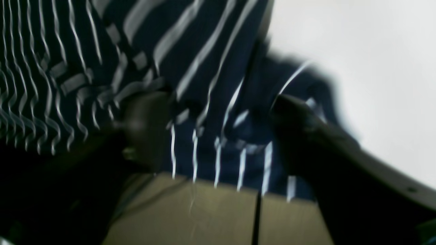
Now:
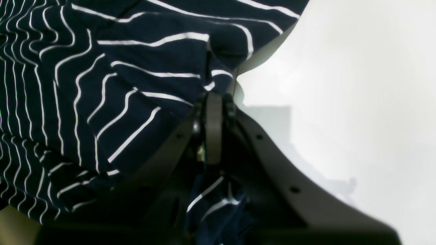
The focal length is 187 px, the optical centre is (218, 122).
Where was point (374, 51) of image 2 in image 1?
out of view
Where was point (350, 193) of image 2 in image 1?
[393, 24]
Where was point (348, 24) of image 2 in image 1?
out of view
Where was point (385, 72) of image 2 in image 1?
out of view
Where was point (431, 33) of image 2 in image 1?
out of view
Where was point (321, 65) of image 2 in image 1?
out of view
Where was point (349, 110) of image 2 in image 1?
out of view
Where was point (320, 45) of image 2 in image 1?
out of view
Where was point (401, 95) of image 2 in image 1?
out of view
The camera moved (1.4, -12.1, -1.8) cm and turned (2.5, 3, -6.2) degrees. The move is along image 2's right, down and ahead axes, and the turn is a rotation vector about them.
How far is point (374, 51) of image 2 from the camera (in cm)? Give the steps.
Same point in image 1: out of view, so can't triangulate
Depth by eye ~ 14.3 cm
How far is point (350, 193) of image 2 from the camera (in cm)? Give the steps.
Same point in image 1: (393, 24)
Lens distortion: small
Without the rotation = (393, 24) rotated by (-2.5, -3, 6.2) degrees = (381, 56)
Shift in y = 56 - 193 = -137 px
Pixels from centre = 56 - 122 = -66 px
Depth = (focal length * move down - pixels from centre * move ahead) / shift = (187 * (-12.1) - (-66) * (-1.8)) / (-137) = (-2262.7 - 118.8) / (-137) = -2381.5 / (-137) = 17.4 cm
